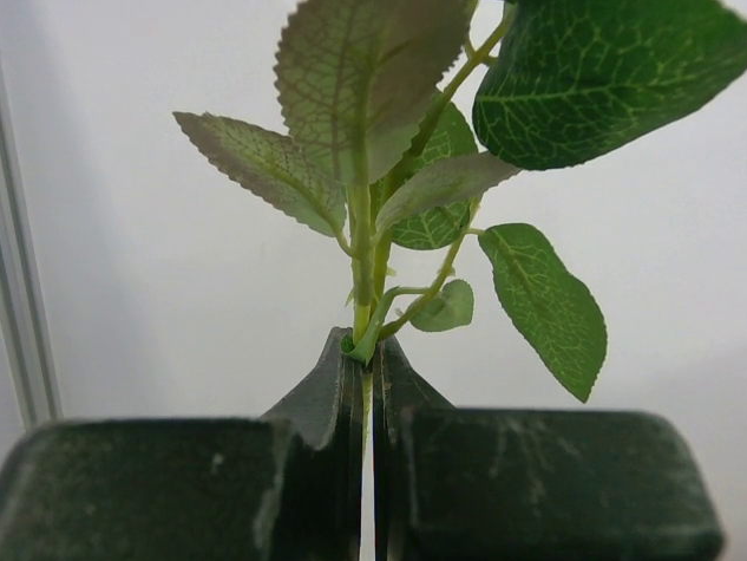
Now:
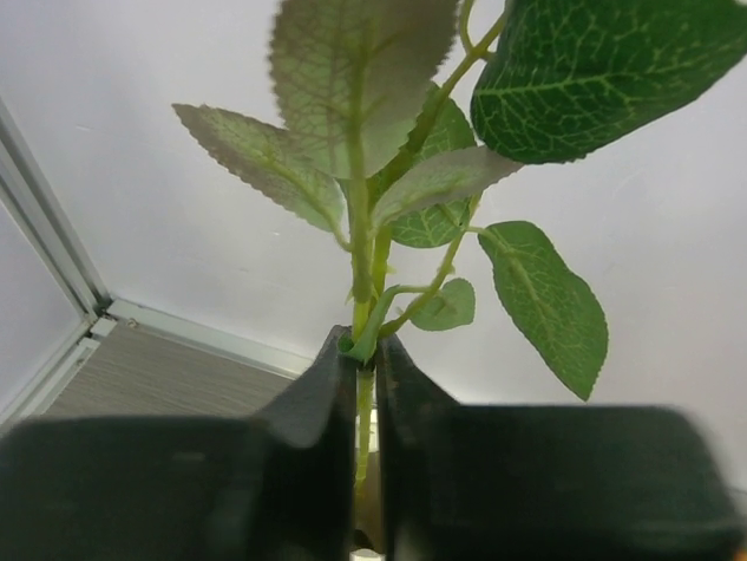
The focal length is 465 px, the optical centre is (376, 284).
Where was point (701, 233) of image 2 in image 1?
hidden
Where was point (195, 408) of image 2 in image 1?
out of view
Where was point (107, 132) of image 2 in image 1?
[130, 407]
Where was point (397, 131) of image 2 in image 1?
moved
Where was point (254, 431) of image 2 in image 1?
on the gripper
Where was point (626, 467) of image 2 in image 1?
on the gripper
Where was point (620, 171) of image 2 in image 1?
hidden
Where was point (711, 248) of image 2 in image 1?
hidden
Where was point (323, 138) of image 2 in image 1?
moved
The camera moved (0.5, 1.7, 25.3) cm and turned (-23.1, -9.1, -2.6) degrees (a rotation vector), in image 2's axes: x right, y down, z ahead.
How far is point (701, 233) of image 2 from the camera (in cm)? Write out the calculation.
Same point in image 1: hidden, so can't triangulate
Depth ≈ 28.2 cm
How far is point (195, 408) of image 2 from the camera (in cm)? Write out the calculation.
Same point in image 1: out of view, so can't triangulate
Depth ≈ 46.7 cm
